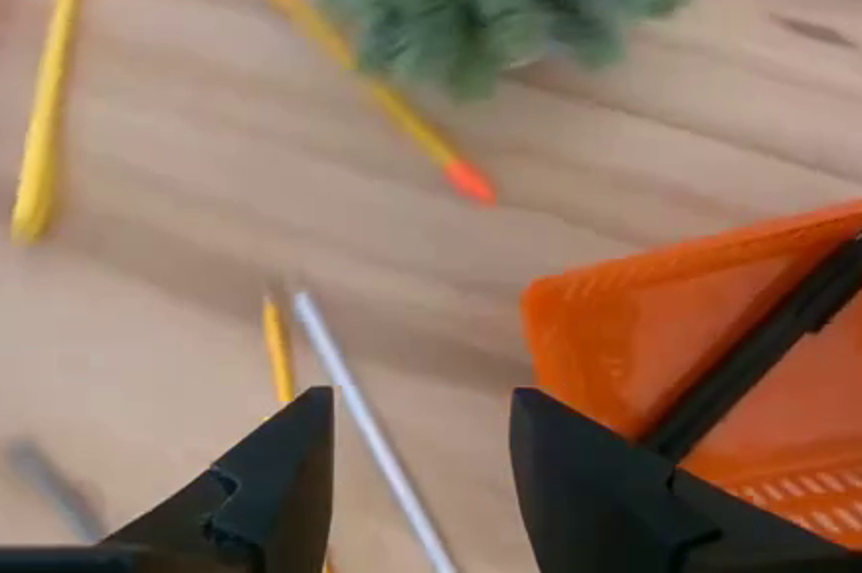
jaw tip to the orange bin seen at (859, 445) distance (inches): 9.3
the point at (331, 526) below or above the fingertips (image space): below
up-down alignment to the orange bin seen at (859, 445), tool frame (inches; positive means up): -3.4
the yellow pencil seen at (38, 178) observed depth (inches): 12.8
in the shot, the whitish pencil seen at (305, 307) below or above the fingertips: above
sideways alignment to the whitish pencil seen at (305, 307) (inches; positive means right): -1.6
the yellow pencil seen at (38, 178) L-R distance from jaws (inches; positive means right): -7.0
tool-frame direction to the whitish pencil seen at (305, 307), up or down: down
